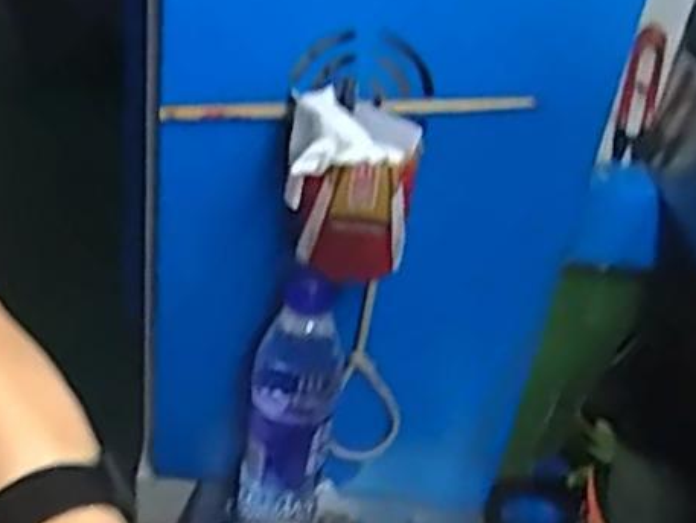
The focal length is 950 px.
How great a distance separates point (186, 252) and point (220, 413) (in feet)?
0.444

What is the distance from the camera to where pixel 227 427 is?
0.765m

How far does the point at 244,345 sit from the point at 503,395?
211 mm

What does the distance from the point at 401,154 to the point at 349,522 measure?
324mm

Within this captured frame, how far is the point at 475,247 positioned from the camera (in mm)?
724

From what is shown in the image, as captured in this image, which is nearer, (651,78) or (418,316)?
(651,78)

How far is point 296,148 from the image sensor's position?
22.04 inches

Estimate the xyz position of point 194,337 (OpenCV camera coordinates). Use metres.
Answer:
(-0.129, 0.065, 0.779)

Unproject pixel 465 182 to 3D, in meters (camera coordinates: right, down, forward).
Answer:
(0.083, -0.055, 0.702)

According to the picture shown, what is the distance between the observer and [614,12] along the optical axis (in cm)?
58.7

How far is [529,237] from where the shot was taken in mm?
698

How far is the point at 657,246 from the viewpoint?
65.4 cm

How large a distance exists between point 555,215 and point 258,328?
0.245 metres

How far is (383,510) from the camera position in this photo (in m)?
0.769

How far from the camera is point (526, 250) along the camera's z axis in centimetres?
70.6

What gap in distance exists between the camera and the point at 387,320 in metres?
0.778

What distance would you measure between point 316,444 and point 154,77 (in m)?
0.281

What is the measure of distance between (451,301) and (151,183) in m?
0.250

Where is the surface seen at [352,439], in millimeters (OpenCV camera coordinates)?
(2, 143, 751)

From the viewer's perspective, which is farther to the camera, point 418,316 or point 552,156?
point 418,316
